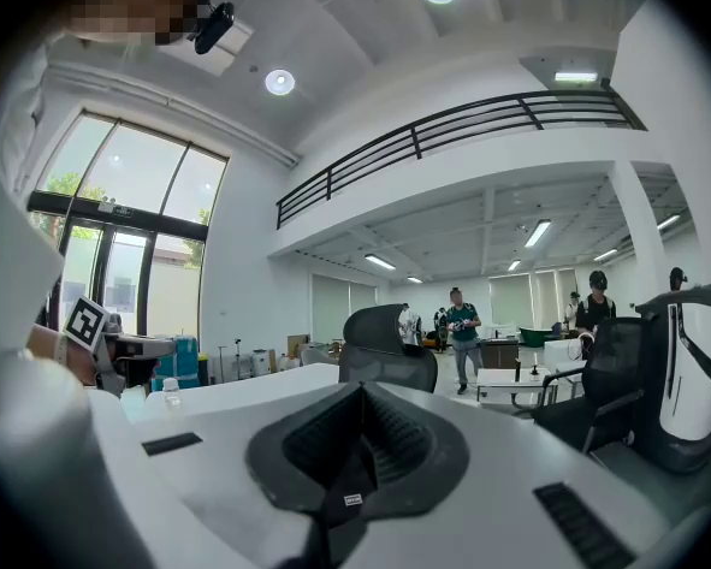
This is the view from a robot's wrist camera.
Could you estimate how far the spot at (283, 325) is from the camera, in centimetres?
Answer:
About 359.3 cm from the camera.
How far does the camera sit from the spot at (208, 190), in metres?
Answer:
About 2.733 m.
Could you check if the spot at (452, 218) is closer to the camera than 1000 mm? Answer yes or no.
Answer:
No.
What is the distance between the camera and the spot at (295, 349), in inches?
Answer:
It's roughly 144.9 in from the lens.
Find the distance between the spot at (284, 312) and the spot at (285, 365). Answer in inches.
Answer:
I get 45.0 in.
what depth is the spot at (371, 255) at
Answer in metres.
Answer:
It's roughly 3.464 m from the lens.
